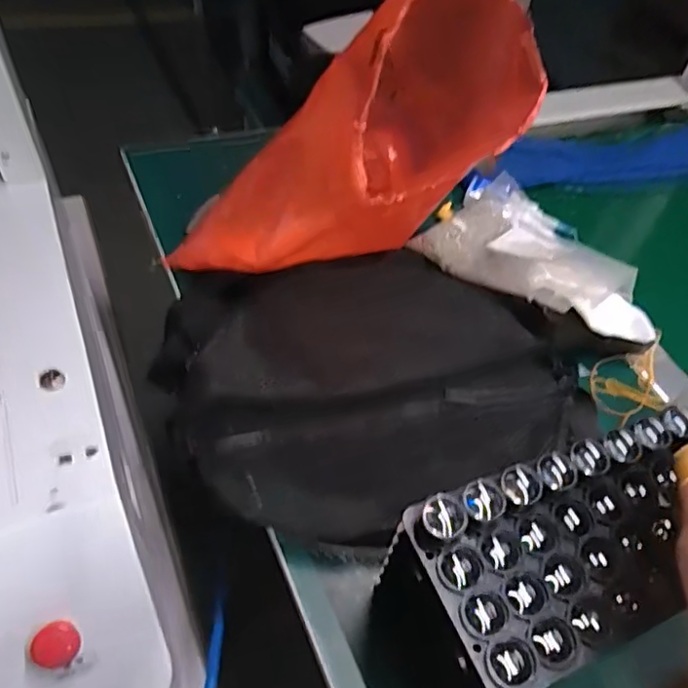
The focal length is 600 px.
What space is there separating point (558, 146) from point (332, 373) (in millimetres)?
509

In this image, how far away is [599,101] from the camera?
841mm

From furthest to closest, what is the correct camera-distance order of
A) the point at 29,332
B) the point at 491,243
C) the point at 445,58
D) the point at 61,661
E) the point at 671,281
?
the point at 671,281 → the point at 491,243 → the point at 29,332 → the point at 445,58 → the point at 61,661

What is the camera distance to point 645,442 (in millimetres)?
332

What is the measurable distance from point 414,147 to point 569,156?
31.3 cm

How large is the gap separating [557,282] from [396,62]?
0.750ft

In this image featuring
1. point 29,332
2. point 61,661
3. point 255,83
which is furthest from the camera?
point 255,83

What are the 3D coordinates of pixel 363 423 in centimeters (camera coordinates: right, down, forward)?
(1.5, 5.8, 43.3)

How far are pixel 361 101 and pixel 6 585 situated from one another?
387 millimetres

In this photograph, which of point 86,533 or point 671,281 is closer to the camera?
point 86,533

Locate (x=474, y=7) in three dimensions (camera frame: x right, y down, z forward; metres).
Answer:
(0.090, -0.229, 0.424)

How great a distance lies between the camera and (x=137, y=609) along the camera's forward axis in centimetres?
42.9

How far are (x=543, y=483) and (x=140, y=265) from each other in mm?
928

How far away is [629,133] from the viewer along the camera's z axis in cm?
83.4

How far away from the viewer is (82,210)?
972mm

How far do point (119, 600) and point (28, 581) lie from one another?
6.0 centimetres

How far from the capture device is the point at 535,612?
0.900 feet

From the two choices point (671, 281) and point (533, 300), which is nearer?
point (533, 300)

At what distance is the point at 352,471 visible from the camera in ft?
1.36

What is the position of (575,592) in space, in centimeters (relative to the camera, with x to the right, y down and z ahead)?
(11.4, 12.2, 28.0)

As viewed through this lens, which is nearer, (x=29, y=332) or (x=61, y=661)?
(x=61, y=661)

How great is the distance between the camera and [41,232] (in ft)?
1.92

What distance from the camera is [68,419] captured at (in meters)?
0.47
